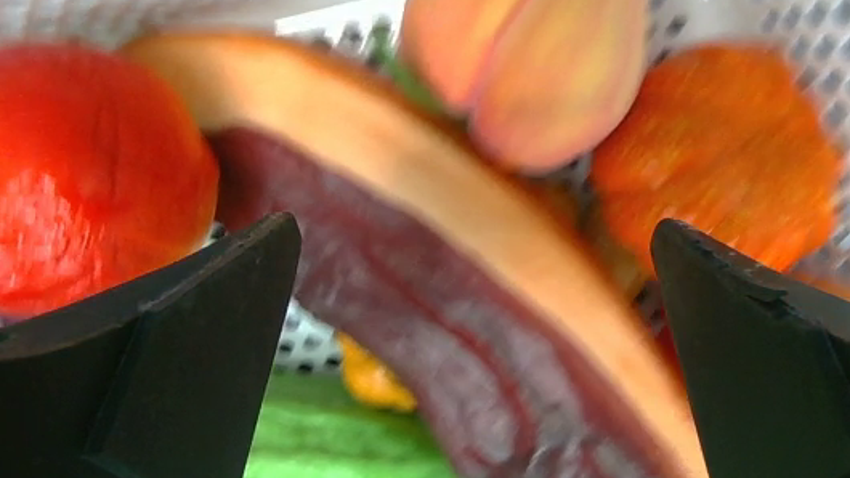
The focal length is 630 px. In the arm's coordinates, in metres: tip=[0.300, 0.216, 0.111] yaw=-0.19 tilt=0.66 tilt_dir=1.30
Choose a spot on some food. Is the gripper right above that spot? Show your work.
Food: pixel (525, 16)
Spot straight below the gripper: (467, 188)
Offset right in the image: about 0.015 m
Offset up in the image: about 0.052 m
Image right, in the arm's axes = (cos(yaw), sin(yaw)) = (cos(-0.19), sin(-0.19)) = (0.982, -0.189)
Image up, in the arm's axes = (-sin(yaw), cos(yaw)) = (0.189, 0.982)
Move = offset right * image right + offset up * image up = 0.015 * (0.982, -0.189) + 0.052 * (0.189, 0.982) = (0.025, 0.048) m
Target = tip + move = (0.300, 0.216) + (0.025, 0.048) = (0.325, 0.264) m
Length of the move = sqrt(0.025^2 + 0.048^2) = 0.054 m
Lined up (within 0.02 m)? 0.054 >= 0.02, so no
